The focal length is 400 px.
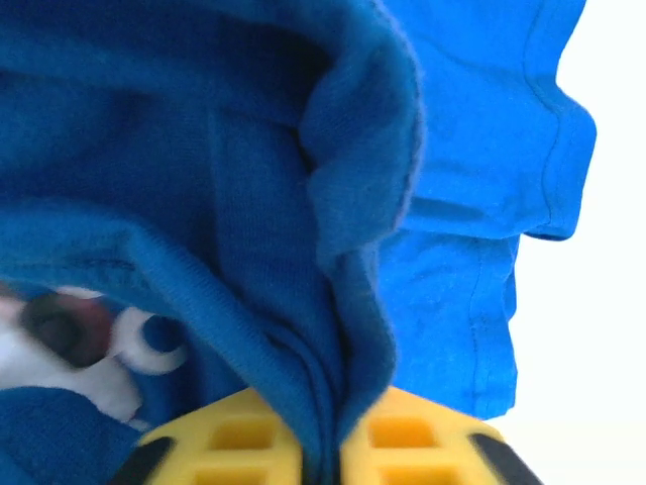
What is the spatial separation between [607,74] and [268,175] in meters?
0.175

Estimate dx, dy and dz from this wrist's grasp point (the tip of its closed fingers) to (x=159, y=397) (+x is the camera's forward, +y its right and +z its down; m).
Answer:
(0.027, -0.048, 0.011)

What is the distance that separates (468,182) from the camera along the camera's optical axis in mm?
155

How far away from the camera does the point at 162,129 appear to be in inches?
3.68

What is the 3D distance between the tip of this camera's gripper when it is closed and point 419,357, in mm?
104

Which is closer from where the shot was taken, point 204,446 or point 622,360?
point 204,446

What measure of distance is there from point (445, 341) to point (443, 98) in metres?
0.109

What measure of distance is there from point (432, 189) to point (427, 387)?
98 millimetres

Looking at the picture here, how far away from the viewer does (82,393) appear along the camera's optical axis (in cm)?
11.2

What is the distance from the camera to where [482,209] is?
159 millimetres

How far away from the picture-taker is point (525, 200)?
6.39 inches

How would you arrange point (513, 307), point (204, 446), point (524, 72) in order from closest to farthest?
point (204, 446) < point (524, 72) < point (513, 307)

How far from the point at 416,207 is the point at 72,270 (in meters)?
0.115

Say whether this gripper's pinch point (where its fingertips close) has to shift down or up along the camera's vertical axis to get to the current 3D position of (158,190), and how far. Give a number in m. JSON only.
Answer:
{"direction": "up", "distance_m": 0.048}

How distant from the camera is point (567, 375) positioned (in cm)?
24.5

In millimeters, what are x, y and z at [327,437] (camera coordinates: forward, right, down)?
(63, 2, 31)

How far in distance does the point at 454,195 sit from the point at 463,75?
0.044 metres

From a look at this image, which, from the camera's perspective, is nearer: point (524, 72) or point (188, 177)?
point (188, 177)

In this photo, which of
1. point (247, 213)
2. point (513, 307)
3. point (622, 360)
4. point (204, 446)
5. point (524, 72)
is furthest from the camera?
point (622, 360)

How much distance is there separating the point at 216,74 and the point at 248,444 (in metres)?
0.078

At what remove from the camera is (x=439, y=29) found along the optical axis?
5.49 inches

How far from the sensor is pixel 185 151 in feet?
0.306

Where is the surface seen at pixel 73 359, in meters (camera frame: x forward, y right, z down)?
(0.110, -0.069, 0.032)

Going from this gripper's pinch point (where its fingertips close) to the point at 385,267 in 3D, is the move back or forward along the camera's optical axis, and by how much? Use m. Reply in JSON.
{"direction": "forward", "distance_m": 0.071}

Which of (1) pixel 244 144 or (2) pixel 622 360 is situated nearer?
(1) pixel 244 144

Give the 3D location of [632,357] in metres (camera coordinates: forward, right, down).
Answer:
(0.255, 0.205, 0.074)

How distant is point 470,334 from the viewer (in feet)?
0.624
